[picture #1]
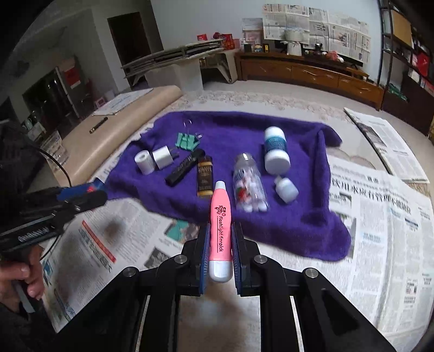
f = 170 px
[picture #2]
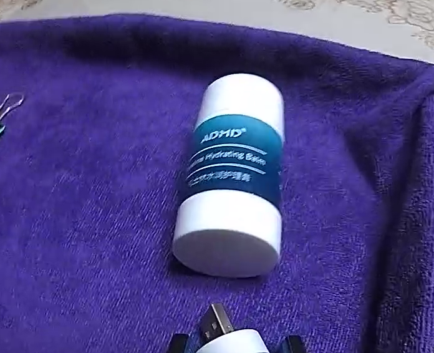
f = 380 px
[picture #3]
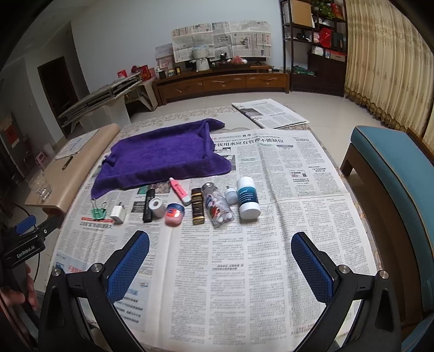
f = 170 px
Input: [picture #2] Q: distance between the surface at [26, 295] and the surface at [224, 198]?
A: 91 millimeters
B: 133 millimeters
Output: A
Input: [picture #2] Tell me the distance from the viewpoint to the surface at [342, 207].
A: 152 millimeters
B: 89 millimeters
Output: A
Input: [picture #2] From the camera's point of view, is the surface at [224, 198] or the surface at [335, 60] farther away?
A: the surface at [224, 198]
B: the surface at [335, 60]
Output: B
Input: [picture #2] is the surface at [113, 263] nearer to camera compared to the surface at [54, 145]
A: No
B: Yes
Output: B
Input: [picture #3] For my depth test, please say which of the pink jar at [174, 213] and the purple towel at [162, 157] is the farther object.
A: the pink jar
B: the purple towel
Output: B
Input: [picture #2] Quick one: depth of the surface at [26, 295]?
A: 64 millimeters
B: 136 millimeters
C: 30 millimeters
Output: B
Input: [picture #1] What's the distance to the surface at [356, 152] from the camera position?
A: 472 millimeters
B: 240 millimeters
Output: B
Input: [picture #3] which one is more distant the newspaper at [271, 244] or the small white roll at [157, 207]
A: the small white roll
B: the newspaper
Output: A
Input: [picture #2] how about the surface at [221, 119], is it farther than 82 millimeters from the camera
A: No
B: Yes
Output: B
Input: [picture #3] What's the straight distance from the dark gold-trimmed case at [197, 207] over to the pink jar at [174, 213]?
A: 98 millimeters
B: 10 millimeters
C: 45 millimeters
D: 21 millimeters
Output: C
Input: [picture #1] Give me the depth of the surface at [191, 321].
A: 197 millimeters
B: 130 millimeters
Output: B
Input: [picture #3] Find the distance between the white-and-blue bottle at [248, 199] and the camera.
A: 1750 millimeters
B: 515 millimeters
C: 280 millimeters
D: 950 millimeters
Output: C
